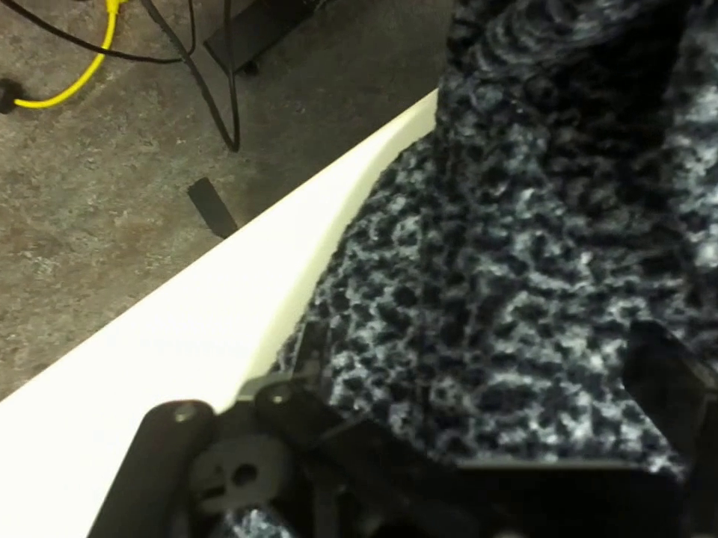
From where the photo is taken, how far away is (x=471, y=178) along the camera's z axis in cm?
19.7

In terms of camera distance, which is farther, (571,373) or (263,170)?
(263,170)

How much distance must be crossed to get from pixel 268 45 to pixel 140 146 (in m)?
0.313

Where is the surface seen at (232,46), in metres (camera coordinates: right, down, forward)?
(-0.212, -0.375, 0.932)

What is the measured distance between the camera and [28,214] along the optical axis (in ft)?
3.495

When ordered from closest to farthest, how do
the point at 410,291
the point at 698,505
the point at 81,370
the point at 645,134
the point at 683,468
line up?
the point at 698,505
the point at 683,468
the point at 645,134
the point at 410,291
the point at 81,370

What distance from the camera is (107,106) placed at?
3.361ft

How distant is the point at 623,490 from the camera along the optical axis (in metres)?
0.089

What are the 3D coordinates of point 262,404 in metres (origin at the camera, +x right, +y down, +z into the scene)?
(-0.020, 0.028, 0.112)

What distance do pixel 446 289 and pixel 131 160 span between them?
987 millimetres

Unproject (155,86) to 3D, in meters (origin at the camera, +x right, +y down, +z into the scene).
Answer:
(-0.373, -0.336, 1.017)

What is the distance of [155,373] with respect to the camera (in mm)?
296

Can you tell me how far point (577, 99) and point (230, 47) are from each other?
85.5 cm

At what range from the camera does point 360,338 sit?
23.5cm

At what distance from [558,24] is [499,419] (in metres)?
0.114

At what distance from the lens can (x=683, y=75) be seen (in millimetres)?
135

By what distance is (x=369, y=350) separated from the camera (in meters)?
0.233

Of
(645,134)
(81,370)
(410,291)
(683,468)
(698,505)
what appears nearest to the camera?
(698,505)

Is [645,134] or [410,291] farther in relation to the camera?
[410,291]

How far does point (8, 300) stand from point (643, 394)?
1.226 m

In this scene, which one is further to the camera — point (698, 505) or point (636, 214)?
point (636, 214)

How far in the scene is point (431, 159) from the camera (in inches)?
9.07

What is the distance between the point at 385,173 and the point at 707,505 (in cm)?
20.2
